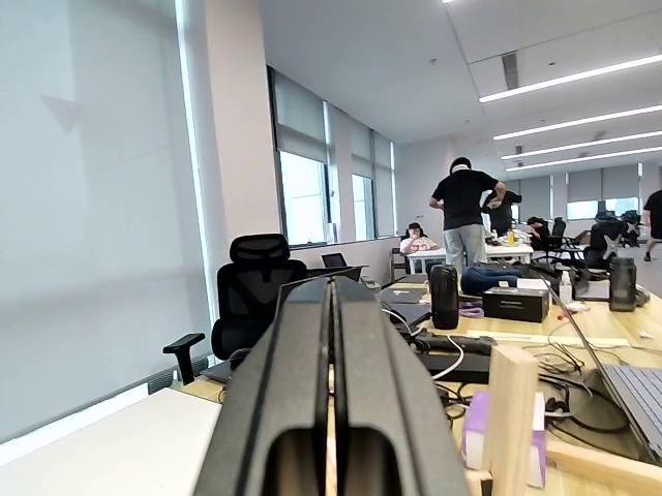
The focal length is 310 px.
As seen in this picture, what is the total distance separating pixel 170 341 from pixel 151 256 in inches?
18.94

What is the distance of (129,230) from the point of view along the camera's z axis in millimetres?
1588

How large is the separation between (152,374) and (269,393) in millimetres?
1939

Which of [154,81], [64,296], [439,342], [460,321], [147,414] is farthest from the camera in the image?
[154,81]

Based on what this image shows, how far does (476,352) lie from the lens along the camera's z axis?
0.80m

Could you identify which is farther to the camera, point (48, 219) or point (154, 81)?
point (154, 81)

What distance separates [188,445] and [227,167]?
1.51 meters

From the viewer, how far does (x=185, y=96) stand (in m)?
1.78

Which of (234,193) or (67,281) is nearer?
(67,281)

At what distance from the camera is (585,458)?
40.2 centimetres

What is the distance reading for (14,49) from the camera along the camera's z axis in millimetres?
1192

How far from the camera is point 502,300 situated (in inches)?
43.70

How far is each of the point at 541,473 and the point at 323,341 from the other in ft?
1.62

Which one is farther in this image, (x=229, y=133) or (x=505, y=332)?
(x=229, y=133)

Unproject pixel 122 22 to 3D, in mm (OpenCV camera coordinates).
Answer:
(-1022, -1205, 1528)

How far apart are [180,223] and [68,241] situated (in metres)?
0.54

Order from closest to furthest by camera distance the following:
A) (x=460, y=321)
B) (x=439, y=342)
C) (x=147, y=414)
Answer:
(x=147, y=414) → (x=439, y=342) → (x=460, y=321)

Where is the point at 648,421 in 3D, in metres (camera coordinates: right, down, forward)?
(0.503, 0.244, 0.485)

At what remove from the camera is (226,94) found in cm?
171.6

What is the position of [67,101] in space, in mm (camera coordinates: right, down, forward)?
(-1149, -723, 1363)

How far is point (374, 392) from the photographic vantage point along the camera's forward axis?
0.197 feet

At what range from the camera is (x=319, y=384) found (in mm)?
62

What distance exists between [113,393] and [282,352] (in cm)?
186.4
